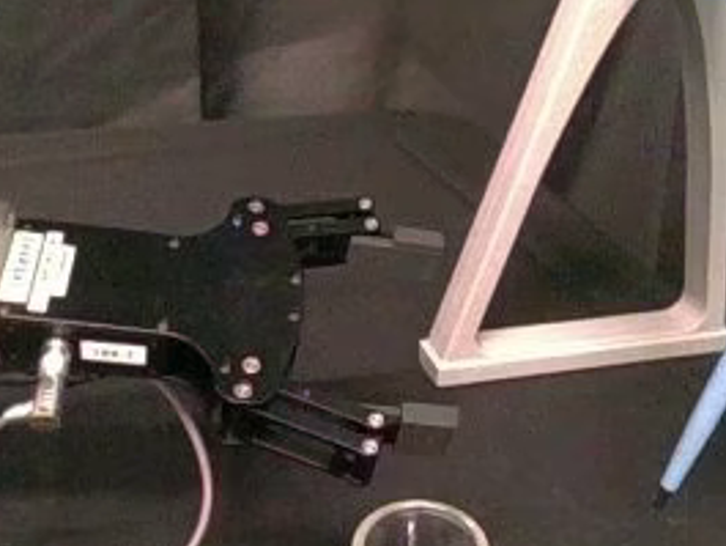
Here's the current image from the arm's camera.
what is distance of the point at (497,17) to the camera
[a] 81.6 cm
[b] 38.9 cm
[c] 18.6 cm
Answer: a
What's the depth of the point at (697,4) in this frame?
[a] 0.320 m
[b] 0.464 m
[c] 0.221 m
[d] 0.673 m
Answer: b
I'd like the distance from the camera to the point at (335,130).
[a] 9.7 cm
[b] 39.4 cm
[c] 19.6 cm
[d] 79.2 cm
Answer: d
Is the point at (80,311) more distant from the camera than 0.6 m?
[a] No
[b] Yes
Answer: a
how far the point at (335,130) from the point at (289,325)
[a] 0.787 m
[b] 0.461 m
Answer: b
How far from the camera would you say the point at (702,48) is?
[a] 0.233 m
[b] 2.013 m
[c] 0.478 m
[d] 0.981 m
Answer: c
